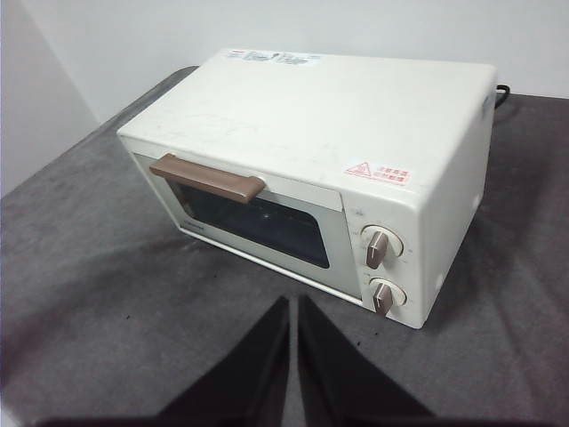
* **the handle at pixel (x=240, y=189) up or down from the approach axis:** down
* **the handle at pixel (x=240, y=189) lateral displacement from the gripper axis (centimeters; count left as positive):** 5
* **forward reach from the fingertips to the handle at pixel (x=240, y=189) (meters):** 0.24
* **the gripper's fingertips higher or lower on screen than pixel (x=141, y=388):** higher
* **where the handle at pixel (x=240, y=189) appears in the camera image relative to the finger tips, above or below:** above
